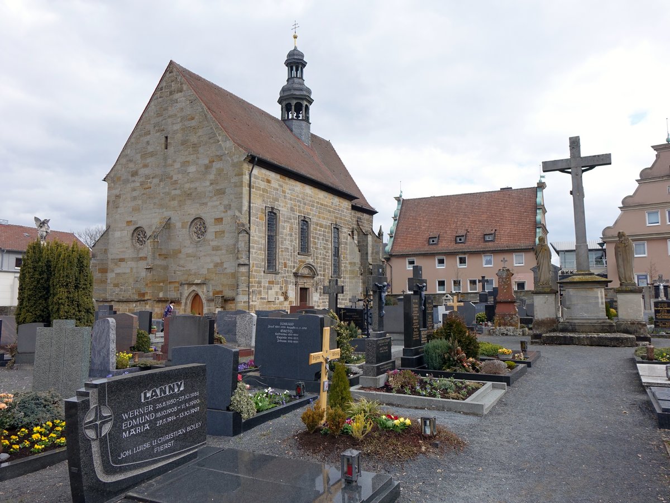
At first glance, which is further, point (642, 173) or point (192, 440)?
point (642, 173)

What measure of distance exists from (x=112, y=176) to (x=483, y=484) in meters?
24.5

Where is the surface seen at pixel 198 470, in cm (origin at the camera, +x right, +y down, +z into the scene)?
(-125, 200, 425)

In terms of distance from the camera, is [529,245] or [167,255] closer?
[167,255]

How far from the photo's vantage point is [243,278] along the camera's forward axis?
65.4 feet

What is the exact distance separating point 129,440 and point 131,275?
2038 centimetres

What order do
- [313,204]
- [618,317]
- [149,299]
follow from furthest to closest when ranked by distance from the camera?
1. [313,204]
2. [149,299]
3. [618,317]

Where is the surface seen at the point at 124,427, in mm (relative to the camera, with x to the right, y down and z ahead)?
(-1826, 1526, 4031)

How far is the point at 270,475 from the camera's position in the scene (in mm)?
4121

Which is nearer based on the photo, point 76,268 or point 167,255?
point 76,268

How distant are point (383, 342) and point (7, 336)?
12.2 meters

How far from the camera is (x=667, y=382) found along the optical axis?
814cm

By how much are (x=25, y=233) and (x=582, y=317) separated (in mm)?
47233

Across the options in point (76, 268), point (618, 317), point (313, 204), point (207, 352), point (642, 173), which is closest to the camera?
point (207, 352)

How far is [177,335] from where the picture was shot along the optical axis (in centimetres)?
1088

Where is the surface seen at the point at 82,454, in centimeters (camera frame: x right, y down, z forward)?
(-201, 161, 371)

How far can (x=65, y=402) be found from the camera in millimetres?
3760

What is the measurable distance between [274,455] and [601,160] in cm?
1426

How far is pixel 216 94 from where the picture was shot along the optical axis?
2470 cm

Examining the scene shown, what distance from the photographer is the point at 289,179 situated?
23.8m

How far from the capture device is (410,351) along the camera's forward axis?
34.1 feet

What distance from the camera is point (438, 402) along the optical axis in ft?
24.7

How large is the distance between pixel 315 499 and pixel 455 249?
118 ft
